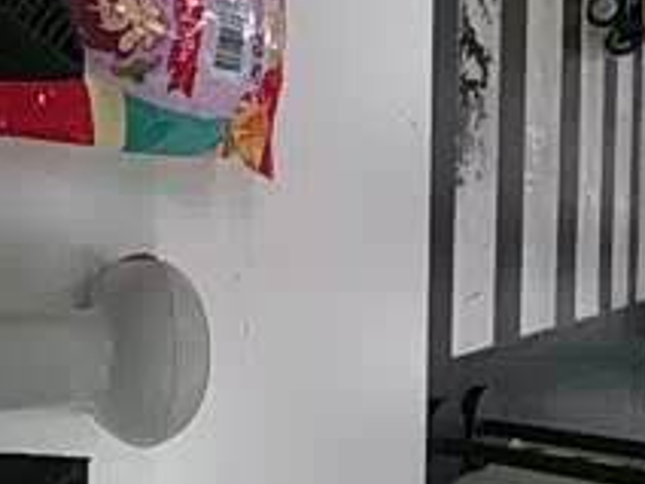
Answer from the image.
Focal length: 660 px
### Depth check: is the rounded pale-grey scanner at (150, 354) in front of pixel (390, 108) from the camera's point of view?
Yes.

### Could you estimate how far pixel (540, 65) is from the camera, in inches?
I'd estimate 122.6 inches.

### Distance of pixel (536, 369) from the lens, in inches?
I'd estimate 123.8 inches.

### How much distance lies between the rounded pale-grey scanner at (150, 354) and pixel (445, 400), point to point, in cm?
approx 214.6 centimetres

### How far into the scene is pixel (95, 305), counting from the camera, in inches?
Somewhere near 9.5 inches.

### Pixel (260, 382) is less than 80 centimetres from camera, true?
Yes.

